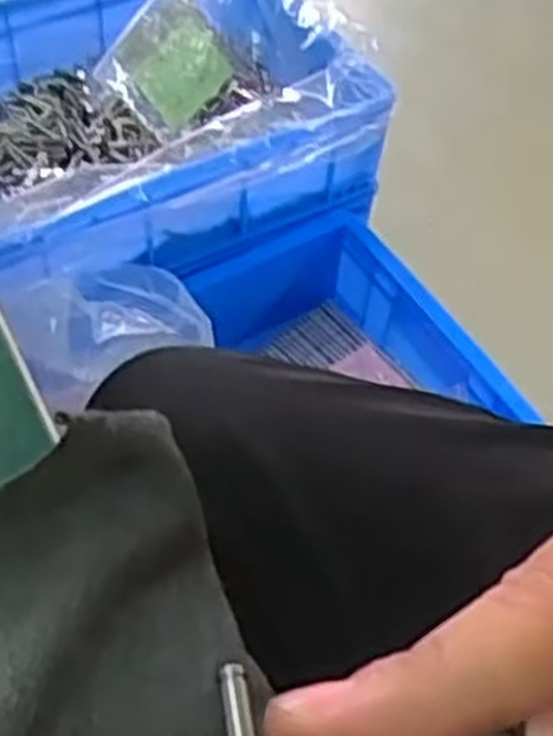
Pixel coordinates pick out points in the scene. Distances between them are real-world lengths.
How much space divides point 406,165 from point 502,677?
1.132m

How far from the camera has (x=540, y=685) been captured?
135 mm

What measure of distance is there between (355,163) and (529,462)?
54.6 centimetres

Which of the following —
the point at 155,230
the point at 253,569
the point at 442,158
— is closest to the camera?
the point at 253,569

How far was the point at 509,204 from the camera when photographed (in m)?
1.344

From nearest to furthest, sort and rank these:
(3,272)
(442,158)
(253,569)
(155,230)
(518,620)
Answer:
(518,620)
(253,569)
(3,272)
(155,230)
(442,158)

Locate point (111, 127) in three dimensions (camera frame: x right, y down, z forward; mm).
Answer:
(-145, -212, 924)

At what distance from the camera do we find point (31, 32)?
0.920 meters

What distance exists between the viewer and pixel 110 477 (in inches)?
6.17

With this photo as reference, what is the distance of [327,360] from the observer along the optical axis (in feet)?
3.038

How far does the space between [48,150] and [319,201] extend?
241 mm

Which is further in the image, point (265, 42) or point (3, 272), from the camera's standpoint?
point (265, 42)

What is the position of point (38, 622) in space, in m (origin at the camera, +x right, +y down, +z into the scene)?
(-0.034, 0.037, 0.148)

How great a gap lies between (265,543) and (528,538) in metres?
0.100

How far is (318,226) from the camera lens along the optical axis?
0.923 metres

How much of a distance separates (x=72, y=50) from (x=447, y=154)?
0.511m

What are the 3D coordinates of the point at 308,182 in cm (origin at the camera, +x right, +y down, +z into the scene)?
(2.8, -16.1, 90.4)

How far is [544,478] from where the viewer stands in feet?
1.336

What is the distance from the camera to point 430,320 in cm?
87.7

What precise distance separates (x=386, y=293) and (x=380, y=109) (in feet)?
0.516

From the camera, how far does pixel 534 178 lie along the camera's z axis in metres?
1.357

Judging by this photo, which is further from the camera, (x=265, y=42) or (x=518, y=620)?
(x=265, y=42)

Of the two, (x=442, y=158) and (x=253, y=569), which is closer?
(x=253, y=569)
